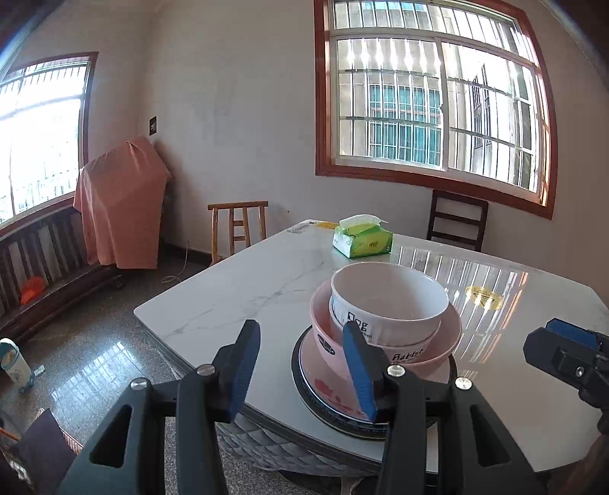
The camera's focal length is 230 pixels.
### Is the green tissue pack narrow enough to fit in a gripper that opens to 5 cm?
no

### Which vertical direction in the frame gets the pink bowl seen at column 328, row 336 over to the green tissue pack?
up

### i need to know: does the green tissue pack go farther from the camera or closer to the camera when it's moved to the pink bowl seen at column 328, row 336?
closer

